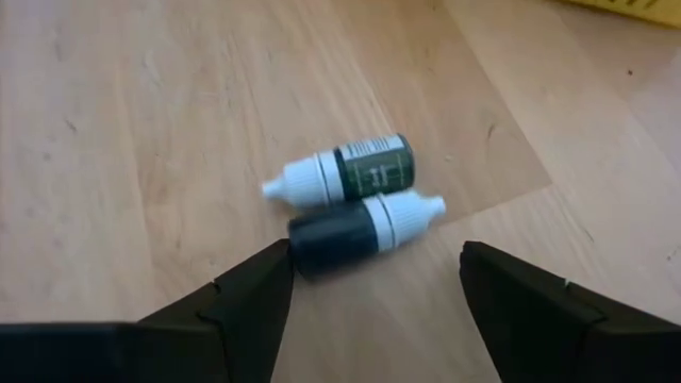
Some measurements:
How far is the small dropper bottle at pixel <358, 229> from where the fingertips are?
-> 1.3 cm
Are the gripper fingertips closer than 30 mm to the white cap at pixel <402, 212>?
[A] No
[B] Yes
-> [B]
